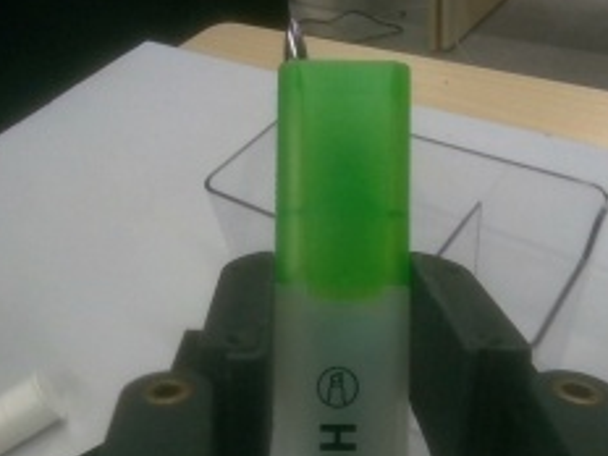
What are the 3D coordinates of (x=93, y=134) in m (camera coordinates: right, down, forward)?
(-0.170, -0.075, 0.459)

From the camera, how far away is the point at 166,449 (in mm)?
56

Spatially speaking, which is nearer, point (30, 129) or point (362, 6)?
point (30, 129)

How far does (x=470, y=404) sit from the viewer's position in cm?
6.9

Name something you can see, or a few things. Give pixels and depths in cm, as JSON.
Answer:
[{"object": "green-capped highlighter", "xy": [339, 289], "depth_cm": 8.0}]

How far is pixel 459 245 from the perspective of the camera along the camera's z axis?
210 mm

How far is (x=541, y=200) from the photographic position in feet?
0.645

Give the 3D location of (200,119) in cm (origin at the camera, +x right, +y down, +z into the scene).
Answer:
(-8.2, -8.5, 45.1)

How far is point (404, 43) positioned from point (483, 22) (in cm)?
28.7

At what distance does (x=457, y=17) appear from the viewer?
1.803 metres

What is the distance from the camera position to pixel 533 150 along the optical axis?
0.362 metres

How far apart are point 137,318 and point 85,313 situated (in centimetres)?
3.4

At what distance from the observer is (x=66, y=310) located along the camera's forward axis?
32.1 centimetres

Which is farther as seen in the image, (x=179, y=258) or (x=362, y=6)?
(x=362, y=6)

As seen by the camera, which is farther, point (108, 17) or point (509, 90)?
point (108, 17)

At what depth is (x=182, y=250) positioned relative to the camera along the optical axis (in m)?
0.343

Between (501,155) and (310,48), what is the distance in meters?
0.257

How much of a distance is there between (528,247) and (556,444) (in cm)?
16.3
